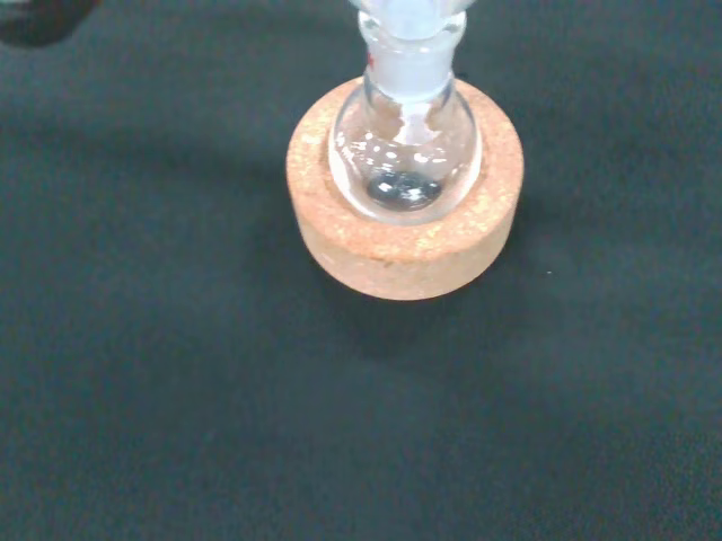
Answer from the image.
Which one is more in the foreground, the point at [563, 437] or the point at [679, 145]?
Answer: The point at [563, 437]
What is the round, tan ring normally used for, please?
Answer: Holding round-bottomed glassware upright.
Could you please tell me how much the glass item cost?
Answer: Sorry, I can't tell its price from a photo.
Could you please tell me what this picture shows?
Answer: A small, clear glass round-bottom flask sits in a round cork-like ring on a dark surface, with a blurry dark object at the top left corner.
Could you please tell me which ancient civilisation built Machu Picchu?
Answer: The Inca.
From the camera's point of view, is the flask seen at [405, 145] more than 8.7 cm away?
Answer: Yes
the depth at the point at [381, 169]? Round it.
Answer: ~22 cm
